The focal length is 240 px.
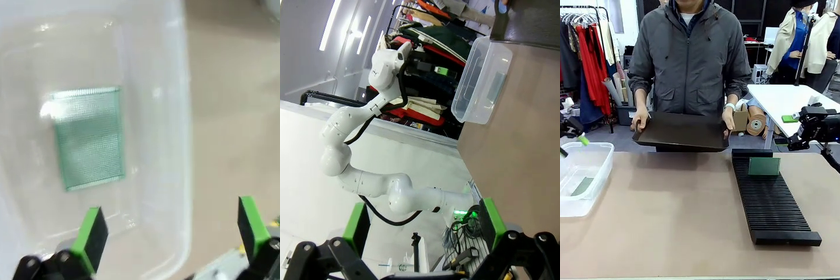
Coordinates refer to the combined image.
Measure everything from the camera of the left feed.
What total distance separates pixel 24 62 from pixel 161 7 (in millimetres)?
159

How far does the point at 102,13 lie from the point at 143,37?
0.063 meters

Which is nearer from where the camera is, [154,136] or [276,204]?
[154,136]

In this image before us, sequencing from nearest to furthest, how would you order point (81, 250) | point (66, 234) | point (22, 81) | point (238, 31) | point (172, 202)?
point (81, 250) < point (22, 81) < point (172, 202) < point (66, 234) < point (238, 31)

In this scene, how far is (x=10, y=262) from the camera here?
0.279 metres

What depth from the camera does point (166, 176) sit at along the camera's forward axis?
281 millimetres

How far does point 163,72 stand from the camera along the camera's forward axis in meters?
0.240

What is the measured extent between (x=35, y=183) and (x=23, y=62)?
0.467 feet

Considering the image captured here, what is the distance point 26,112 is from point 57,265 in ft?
0.677

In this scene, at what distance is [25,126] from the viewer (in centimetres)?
26.1

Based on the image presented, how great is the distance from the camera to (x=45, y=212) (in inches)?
11.46

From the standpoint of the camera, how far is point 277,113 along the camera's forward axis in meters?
0.451

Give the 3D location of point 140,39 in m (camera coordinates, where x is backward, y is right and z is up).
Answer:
(-0.267, -0.001, 0.116)

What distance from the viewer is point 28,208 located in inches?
11.04

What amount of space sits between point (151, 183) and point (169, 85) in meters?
0.139

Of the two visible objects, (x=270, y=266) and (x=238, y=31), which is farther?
(x=238, y=31)

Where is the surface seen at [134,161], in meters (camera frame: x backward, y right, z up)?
(-0.330, -0.008, -0.029)

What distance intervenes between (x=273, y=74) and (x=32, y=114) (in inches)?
16.83

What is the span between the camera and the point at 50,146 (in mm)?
278

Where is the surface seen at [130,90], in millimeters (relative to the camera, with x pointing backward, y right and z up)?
(-304, -13, 63)

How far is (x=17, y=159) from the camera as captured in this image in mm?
263

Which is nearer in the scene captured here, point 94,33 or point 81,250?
point 81,250

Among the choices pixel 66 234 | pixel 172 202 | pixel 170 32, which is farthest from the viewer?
pixel 66 234
